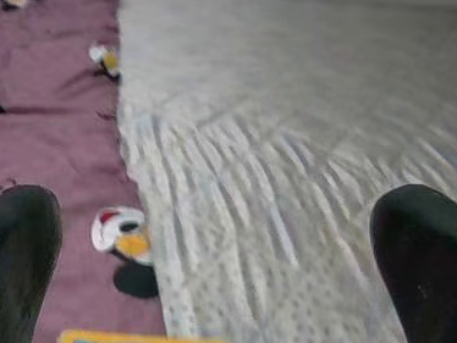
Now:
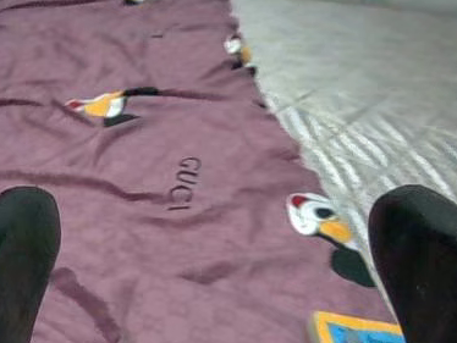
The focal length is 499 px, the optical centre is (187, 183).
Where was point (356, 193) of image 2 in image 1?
[179, 202]
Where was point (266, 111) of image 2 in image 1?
[109, 123]
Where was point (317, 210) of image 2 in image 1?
[122, 224]
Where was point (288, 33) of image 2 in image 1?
[172, 31]
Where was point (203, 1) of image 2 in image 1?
[86, 3]
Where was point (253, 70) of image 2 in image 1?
[117, 76]
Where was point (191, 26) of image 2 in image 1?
[62, 32]
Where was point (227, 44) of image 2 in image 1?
[91, 52]
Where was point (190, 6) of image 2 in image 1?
[69, 9]
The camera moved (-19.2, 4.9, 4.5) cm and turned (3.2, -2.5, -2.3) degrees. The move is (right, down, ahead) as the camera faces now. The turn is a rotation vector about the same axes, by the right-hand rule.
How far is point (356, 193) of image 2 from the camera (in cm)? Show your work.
Same point in image 1: (179, 202)
Lens distortion: small
Without the rotation = (179, 202) rotated by (-3.2, 2.5, 2.3) degrees = (199, 230)
Parallax in x = 199 - 356 = -157 px
Pixels from centre = 199 - 187 = 12 px
Depth = (focal length * move right - pixels from centre * move ahead) / parallax = (499 * (-19.2) - 12 * 4.5) / (-157) = (-9580.8 - 54) / (-157) = -9634.8 / (-157) = 61.4 cm
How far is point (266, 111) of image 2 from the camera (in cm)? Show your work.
Same point in image 1: (109, 123)
Lens distortion: small
Without the rotation = (109, 123) rotated by (-3.2, 2.5, 2.3) degrees = (133, 149)
Parallax in x = 133 - 266 = -133 px
Pixels from centre = 133 - 187 = -54 px
Depth = (focal length * move right - pixels from centre * move ahead) / parallax = (499 * (-19.2) - (-54) * 4.5) / (-133) = (-9580.8 - (-243)) / (-133) = -9337.8 / (-133) = 70.2 cm
